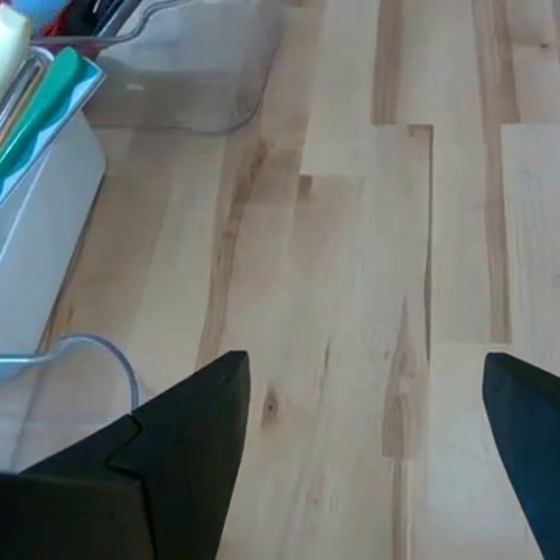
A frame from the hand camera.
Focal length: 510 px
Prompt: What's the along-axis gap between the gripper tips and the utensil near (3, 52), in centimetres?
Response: 21.7

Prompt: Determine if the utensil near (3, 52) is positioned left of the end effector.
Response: Yep

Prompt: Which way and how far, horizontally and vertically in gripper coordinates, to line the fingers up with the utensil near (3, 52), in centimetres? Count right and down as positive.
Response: -19.3, -8.3

